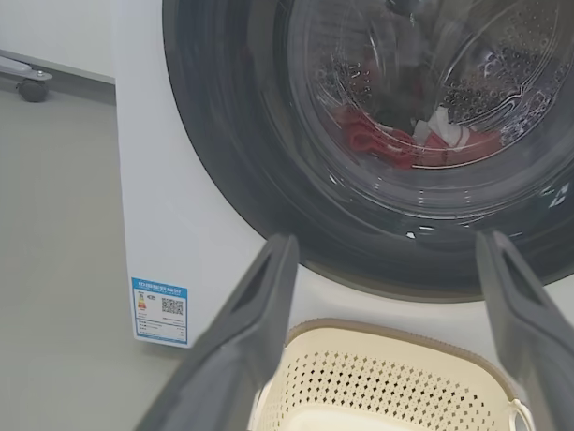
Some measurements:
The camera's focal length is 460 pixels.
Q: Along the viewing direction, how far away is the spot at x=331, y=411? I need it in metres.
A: 0.560 meters
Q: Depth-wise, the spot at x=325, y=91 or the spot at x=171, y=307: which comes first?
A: the spot at x=325, y=91
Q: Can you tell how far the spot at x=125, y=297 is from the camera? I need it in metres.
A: 0.683 meters
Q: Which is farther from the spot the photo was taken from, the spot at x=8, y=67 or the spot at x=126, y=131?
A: the spot at x=8, y=67
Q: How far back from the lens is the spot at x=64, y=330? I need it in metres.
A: 0.631 meters
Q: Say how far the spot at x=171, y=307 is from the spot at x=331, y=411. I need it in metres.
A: 0.218 meters
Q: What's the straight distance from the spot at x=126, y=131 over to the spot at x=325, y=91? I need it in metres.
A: 0.177 meters
